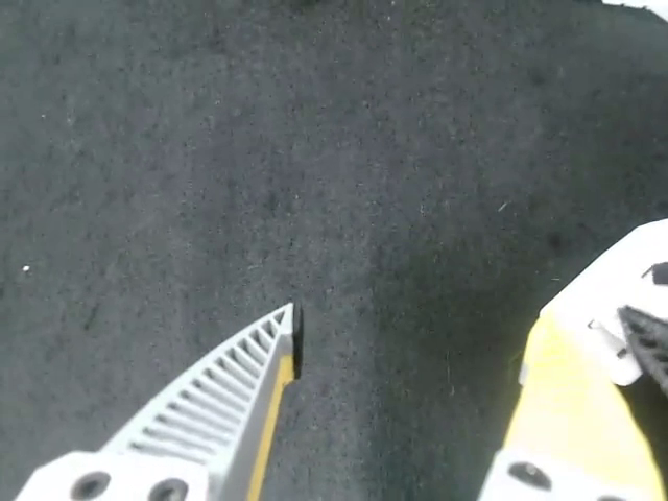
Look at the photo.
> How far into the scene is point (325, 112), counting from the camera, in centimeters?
About 18.0 cm from the camera.
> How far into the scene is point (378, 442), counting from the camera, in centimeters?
About 16.5 cm from the camera.
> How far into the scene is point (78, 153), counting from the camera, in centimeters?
About 19.3 cm from the camera.
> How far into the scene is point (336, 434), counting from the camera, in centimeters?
About 16.7 cm from the camera.
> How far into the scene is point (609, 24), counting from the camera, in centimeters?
About 17.0 cm from the camera.
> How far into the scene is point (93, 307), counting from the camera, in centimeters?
About 18.6 cm from the camera.
